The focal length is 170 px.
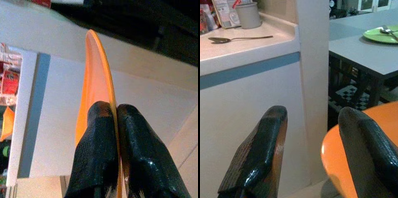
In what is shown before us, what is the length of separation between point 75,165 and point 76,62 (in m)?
0.476

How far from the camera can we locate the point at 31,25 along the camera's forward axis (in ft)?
1.368

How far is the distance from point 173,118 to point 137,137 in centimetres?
85.0

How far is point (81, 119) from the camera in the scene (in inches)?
10.93

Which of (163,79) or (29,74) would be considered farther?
(163,79)

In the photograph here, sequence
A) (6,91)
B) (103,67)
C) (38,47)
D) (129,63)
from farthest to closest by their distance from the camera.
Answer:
(6,91) → (129,63) → (38,47) → (103,67)

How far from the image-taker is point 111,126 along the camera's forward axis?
0.234 feet

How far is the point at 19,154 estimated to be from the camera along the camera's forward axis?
0.616 m

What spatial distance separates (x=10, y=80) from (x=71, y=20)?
0.506 m

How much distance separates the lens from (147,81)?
645mm

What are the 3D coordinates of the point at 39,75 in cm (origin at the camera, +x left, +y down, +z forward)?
(17.7, -6.9, 50.1)

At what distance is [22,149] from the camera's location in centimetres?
62.2

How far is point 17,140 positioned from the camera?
0.580 metres

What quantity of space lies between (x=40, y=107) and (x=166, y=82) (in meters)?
0.495

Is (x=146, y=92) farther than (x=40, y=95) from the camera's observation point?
Yes

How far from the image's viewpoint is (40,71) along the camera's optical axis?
0.494m

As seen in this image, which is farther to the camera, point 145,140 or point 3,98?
point 3,98

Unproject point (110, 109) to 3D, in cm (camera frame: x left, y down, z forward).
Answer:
(-0.6, 0.6, 8.8)

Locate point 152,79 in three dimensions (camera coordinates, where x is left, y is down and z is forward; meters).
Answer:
(-0.208, -0.075, 0.647)

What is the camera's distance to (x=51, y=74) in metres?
0.510

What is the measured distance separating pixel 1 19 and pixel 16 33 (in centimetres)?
4.1

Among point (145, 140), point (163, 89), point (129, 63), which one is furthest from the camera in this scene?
point (163, 89)

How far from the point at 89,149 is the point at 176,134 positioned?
0.973 metres
